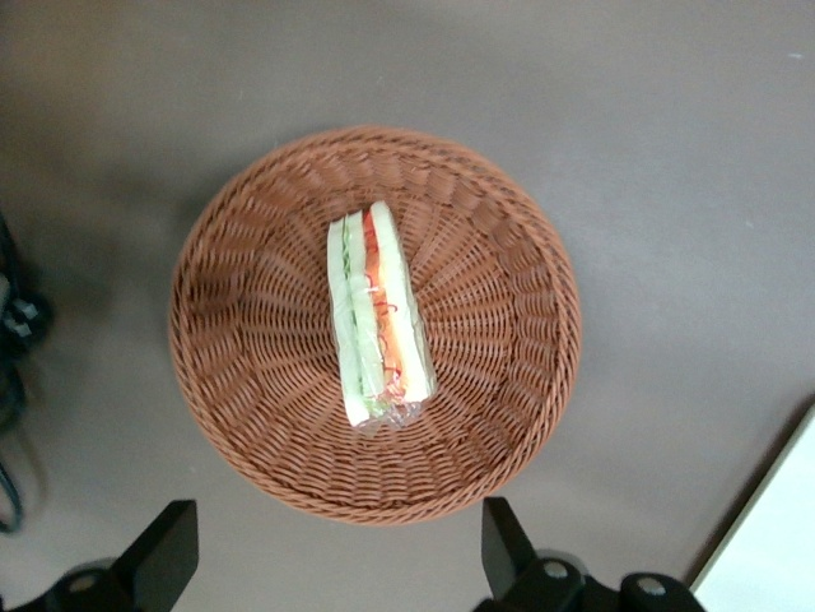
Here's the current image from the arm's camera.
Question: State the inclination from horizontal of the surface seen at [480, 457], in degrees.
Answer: 59°.

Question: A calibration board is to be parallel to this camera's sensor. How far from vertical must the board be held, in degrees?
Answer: 78°.

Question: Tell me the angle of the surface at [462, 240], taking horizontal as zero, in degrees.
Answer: 13°.

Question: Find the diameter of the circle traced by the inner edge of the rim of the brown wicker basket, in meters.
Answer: 0.274 metres.

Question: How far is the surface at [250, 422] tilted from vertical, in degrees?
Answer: 34°.

